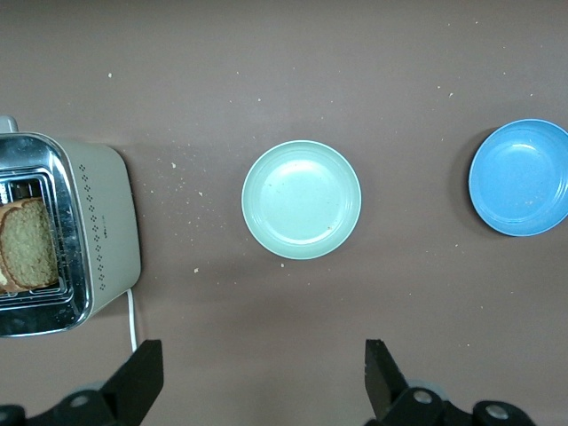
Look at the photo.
* **distance from camera to the blue plate at (520, 177):** 59 cm.
* **measured distance pixel (385, 176) to pixel (114, 32):** 51 cm.
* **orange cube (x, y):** Orange cube not visible.
* **pale green plate pixel:** (302, 200)
